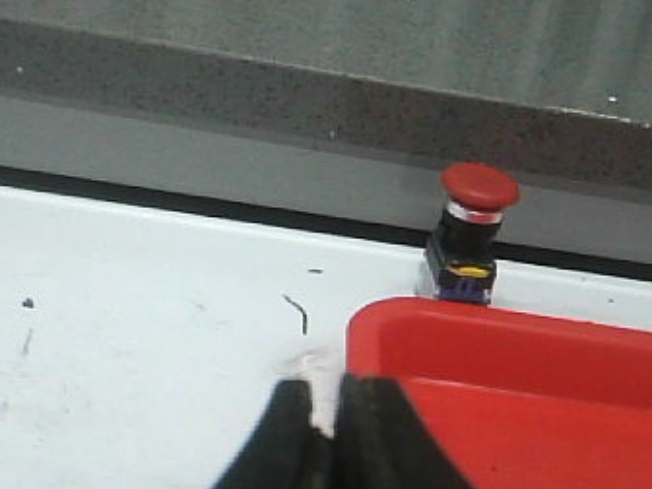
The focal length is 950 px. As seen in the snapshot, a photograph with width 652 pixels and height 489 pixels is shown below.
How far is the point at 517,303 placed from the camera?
1.686 feet

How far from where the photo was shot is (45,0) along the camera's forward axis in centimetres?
52.8

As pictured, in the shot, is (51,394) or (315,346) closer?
(51,394)

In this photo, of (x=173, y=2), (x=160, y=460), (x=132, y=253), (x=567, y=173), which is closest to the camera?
(x=160, y=460)

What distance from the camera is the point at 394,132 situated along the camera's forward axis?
519mm

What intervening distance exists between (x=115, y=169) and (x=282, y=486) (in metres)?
0.465

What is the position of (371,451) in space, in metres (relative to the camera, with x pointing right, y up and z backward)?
(0.005, -0.021, -0.099)

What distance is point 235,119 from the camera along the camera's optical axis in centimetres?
51.8

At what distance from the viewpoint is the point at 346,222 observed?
1.822 ft

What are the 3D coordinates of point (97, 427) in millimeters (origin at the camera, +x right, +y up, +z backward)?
(-88, -71, -371)

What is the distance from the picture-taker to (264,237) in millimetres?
534

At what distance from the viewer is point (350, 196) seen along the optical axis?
1.786ft

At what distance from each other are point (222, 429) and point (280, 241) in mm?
171

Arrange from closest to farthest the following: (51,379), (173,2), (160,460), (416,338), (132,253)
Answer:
(160,460) < (51,379) < (416,338) < (132,253) < (173,2)

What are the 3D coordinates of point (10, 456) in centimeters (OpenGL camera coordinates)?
(-11.4, -7.7, -35.0)

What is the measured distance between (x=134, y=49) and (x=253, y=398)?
20.5 cm

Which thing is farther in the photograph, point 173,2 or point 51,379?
point 173,2

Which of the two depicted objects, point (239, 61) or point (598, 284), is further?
point (598, 284)

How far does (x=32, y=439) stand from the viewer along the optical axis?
1.182 feet

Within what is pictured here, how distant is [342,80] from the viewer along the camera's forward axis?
0.505 meters

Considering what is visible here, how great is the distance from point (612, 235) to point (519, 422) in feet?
0.595

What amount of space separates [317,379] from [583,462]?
0.387ft

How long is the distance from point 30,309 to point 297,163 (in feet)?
0.561
